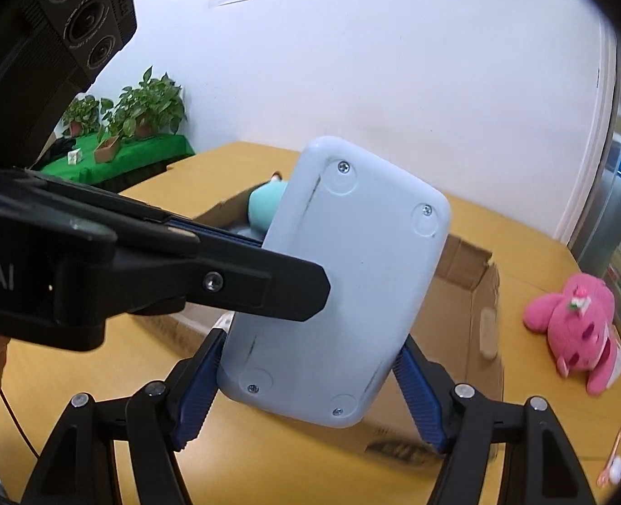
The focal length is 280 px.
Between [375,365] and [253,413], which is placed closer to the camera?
[375,365]

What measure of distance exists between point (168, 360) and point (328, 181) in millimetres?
305

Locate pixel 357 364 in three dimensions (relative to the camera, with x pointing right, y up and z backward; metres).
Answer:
(0.017, -0.042, -0.097)

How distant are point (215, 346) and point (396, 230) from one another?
79mm

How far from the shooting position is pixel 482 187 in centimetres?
78.5

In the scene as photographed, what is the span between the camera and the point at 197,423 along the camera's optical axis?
2.89 inches

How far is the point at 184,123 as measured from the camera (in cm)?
118.3

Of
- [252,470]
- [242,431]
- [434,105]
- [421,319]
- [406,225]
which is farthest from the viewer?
[434,105]

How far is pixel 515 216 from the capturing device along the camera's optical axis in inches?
30.28

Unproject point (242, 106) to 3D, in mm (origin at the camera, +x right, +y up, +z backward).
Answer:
(-278, 601, -1013)

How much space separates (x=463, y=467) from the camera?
4.2 cm

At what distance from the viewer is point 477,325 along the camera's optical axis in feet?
1.126

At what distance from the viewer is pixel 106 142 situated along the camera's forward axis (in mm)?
950

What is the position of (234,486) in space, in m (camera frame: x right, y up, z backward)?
(-0.070, -0.215, -0.182)

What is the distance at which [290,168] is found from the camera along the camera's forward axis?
0.851 metres

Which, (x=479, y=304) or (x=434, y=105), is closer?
(x=479, y=304)

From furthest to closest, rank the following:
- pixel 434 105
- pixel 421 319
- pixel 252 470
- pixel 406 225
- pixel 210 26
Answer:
pixel 210 26 → pixel 434 105 → pixel 421 319 → pixel 252 470 → pixel 406 225

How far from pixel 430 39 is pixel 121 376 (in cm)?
106.6

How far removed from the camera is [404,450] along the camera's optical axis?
0.181 meters

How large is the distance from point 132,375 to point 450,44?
1066 mm

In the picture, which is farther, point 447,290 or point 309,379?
point 447,290

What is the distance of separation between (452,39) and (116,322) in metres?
1.066

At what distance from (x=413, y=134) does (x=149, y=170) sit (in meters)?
1.145
